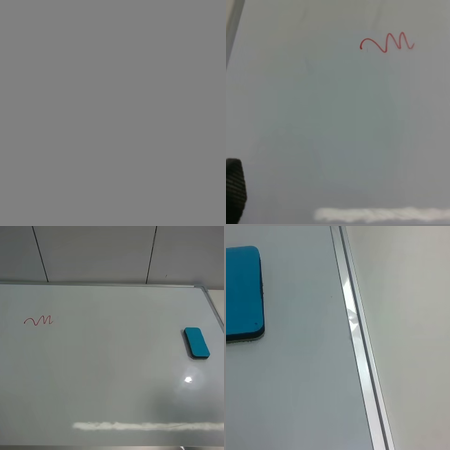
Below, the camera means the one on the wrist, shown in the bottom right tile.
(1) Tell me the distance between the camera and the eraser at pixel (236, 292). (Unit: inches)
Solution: 16.8 inches
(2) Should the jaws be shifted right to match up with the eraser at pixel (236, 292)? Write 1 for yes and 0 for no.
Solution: 0
